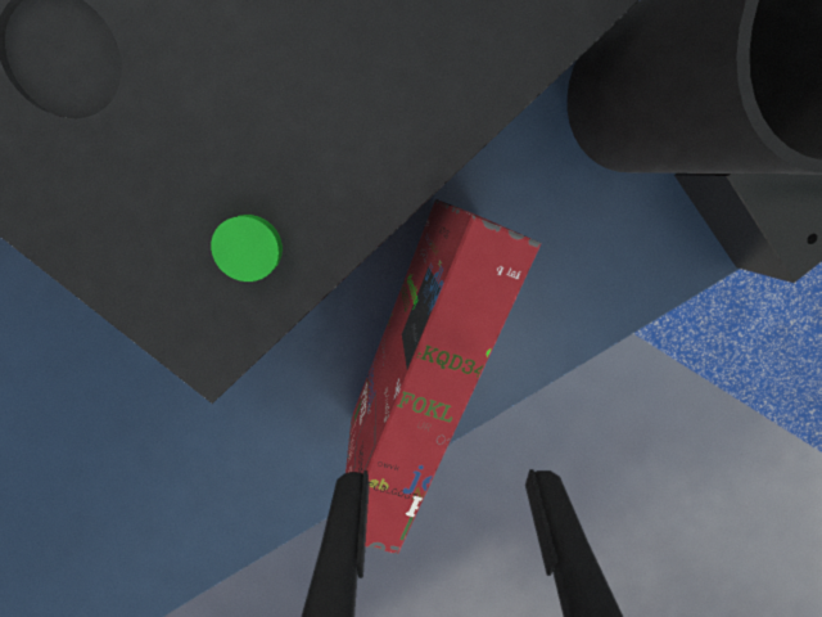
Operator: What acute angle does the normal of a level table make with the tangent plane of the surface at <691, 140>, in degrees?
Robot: around 0°
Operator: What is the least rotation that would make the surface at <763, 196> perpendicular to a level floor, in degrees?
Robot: around 90°
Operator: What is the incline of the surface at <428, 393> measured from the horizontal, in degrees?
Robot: around 0°
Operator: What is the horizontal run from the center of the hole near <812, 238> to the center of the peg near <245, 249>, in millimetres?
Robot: around 224 millimeters
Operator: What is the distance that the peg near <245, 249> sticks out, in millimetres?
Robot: around 6 millimeters
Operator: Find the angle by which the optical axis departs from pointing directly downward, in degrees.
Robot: around 18°
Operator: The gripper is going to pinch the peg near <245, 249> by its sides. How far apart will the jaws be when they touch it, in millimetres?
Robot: around 21 millimeters
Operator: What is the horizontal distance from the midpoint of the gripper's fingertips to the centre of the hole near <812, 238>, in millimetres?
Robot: around 171 millimeters
